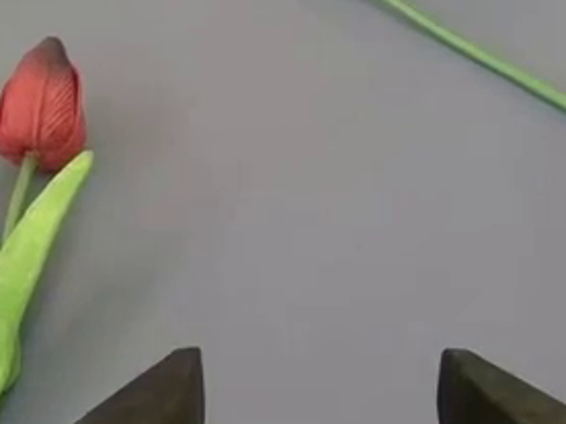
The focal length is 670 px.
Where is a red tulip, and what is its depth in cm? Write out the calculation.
Pixel: (35, 130)
Edge pixels: (3, 92), (82, 113)
Apparent span = √((82 − 3)² + (113 − 92)²) = 82 px
Physical span ≈ 2.9 cm
Distance from the camera = focal length × physical span / apparent span = 670 × 2.9 / 82 = 23.7 cm
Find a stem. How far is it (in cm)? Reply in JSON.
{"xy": [501, 66], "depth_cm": 28.4}
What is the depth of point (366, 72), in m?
0.288
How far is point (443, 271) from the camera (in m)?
0.222
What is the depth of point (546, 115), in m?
0.268
